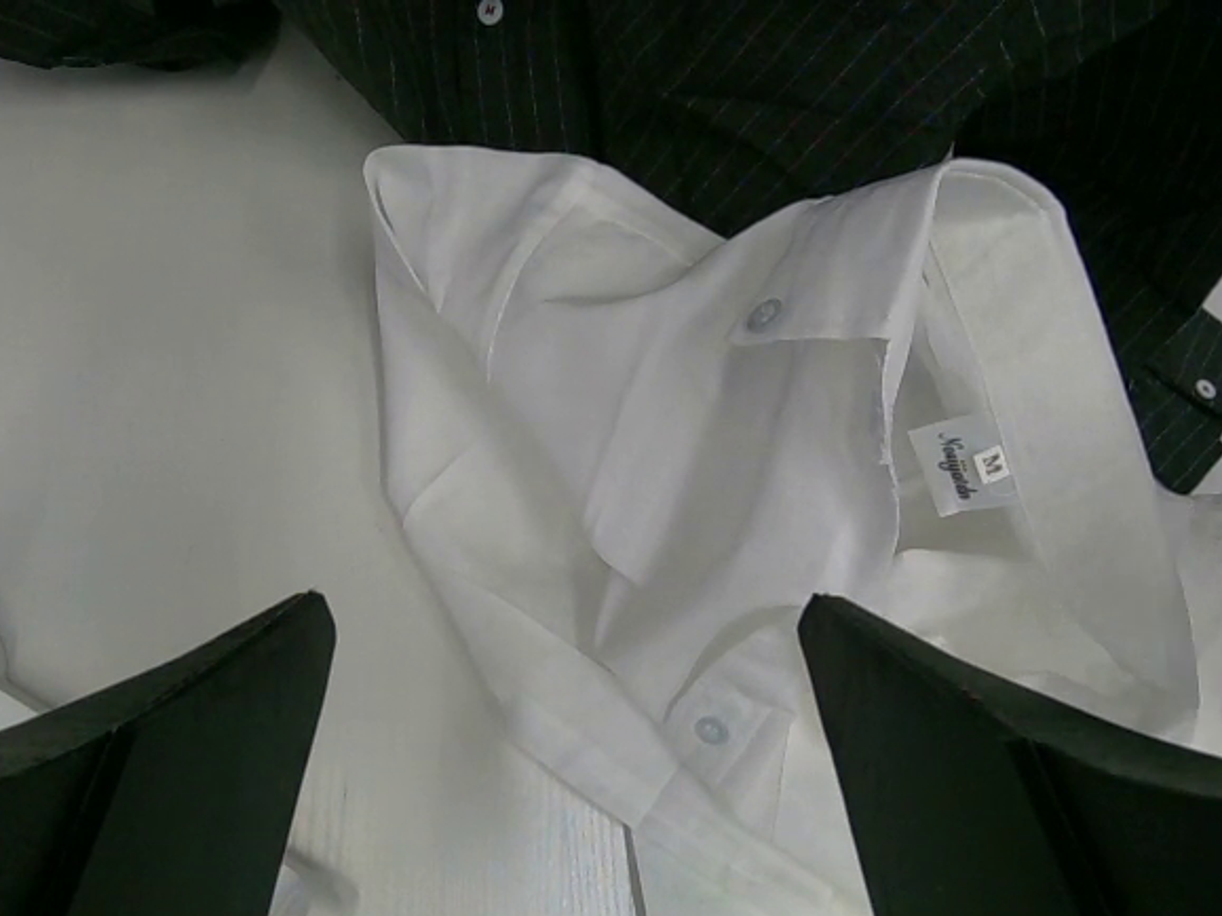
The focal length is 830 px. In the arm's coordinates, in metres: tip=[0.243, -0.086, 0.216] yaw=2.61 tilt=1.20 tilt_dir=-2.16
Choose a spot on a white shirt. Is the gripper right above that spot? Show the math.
White shirt: at (642, 412)
Where the gripper would land: (496, 720)
Offset right in the image: about 0.040 m
Offset up in the image: about 0.096 m
Image right, in the arm's axes = (cos(yaw), sin(yaw)) = (cos(2.61), sin(2.61)) = (-0.862, 0.507)
Image up, in the arm's axes = (-sin(yaw), cos(yaw)) = (-0.507, -0.862)
Move = offset right * image right + offset up * image up = 0.040 * (-0.862, 0.507) + 0.096 * (-0.507, -0.862) = (-0.083, -0.062) m
Target = tip + move = (0.243, -0.086) + (-0.083, -0.062) = (0.160, -0.148) m
Distance to move = sqrt((-0.083)^2 + (-0.062)^2) = 0.104 m
Lined up (within 0.02 m)? 0.104 >= 0.02, so no
